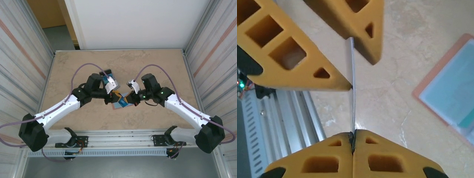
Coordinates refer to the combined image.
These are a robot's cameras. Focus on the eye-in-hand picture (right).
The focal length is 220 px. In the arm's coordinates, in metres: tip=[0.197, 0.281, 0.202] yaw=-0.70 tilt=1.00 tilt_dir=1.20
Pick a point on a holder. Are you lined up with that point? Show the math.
Holder: at (438, 103)
Spot straight below the gripper: (432, 159)
Error right in the picture ≈ 0.016 m
Error up in the picture ≈ 0.060 m
Picture right, in the arm's axes = (cos(yaw), sin(yaw)) = (cos(-0.70), sin(-0.70)) = (0.765, -0.644)
Picture up, in the arm's axes = (-sin(yaw), cos(yaw)) = (0.644, 0.765)
Move = error right × picture right + error up × picture up = 0.016 × (0.765, -0.644) + 0.060 × (0.644, 0.765) = (0.051, 0.036) m
Target = tip + move = (0.197, 0.281) + (0.051, 0.036) = (0.248, 0.317) m
Distance to move = √(0.051² + 0.036²) = 0.062 m
Lined up (within 0.02 m)? 0.062 ≥ 0.02, so no
